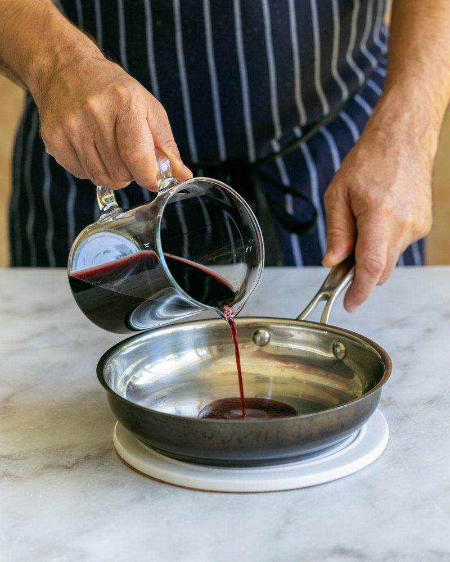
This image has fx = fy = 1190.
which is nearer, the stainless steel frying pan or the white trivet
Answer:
the white trivet
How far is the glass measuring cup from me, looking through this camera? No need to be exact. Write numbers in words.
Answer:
thirty-three inches
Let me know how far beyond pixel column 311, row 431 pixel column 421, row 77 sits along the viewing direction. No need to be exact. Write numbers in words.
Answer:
fifteen inches
